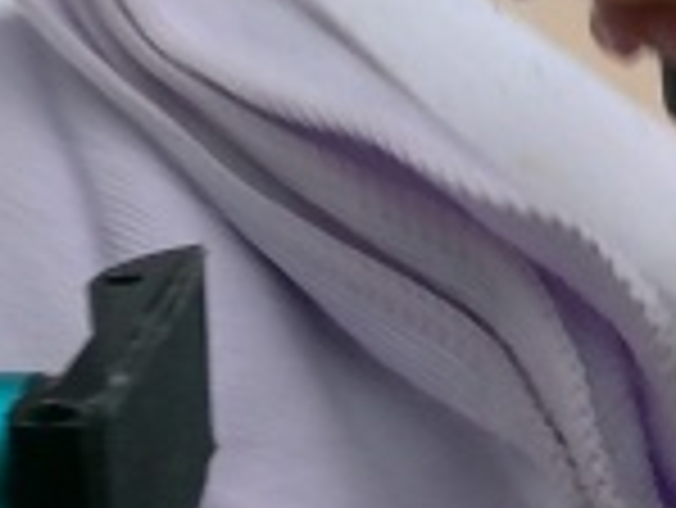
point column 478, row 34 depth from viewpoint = 0.311 m
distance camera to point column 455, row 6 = 0.318 m
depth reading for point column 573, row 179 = 0.278 m
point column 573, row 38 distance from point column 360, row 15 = 0.080 m
